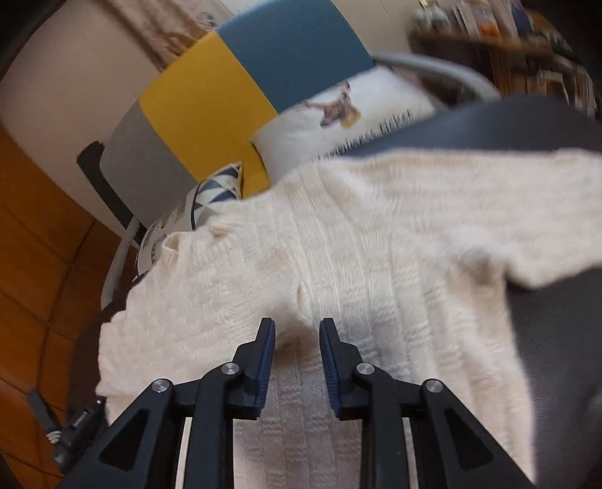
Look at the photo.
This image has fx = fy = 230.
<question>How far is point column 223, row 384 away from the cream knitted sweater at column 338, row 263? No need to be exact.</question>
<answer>0.11 metres</answer>
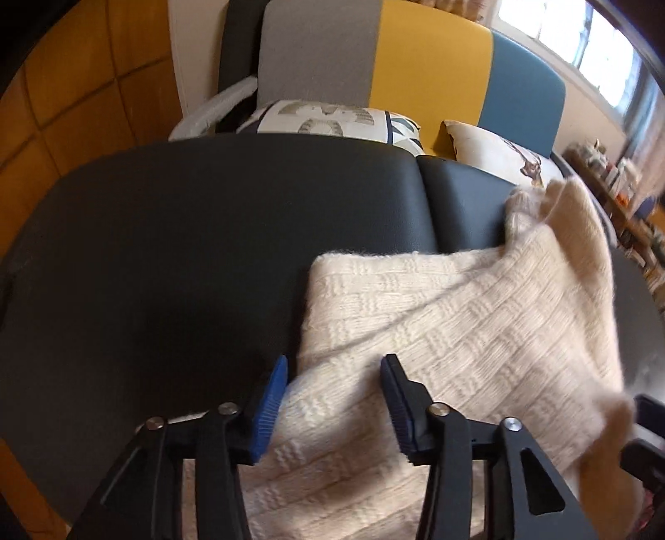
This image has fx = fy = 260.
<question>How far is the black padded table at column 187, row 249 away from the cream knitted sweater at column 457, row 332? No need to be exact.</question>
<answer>0.22 metres</answer>
